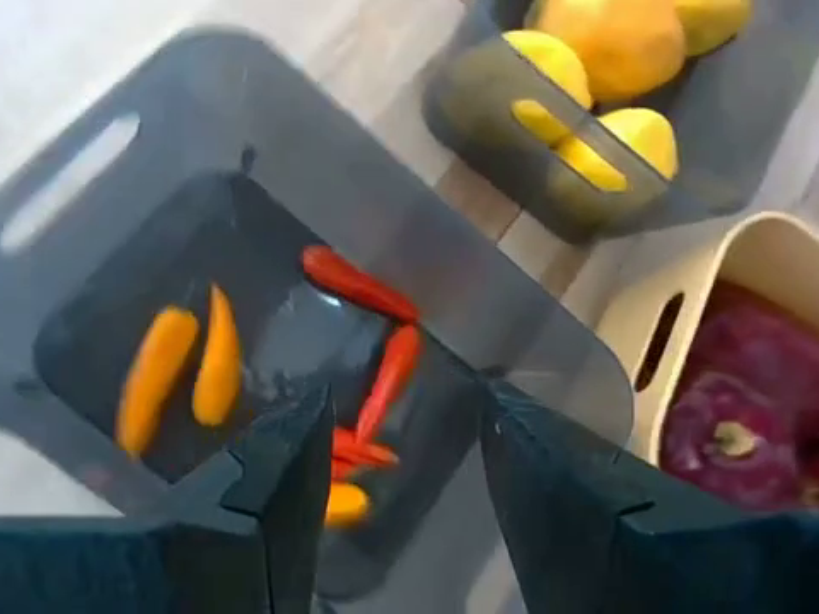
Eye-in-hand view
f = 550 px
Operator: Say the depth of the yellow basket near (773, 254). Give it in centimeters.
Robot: 24.0
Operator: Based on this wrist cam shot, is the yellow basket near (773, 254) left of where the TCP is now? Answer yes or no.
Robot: no
